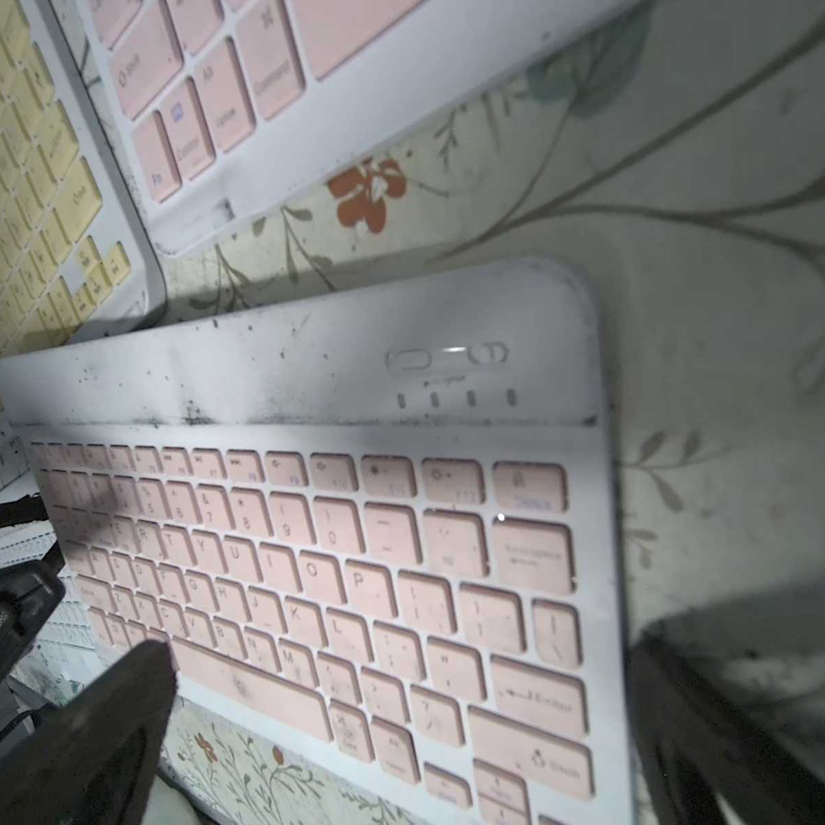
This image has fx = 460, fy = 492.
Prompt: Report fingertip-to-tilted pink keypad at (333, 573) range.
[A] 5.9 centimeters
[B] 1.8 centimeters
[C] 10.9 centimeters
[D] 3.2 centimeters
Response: [D] 3.2 centimeters

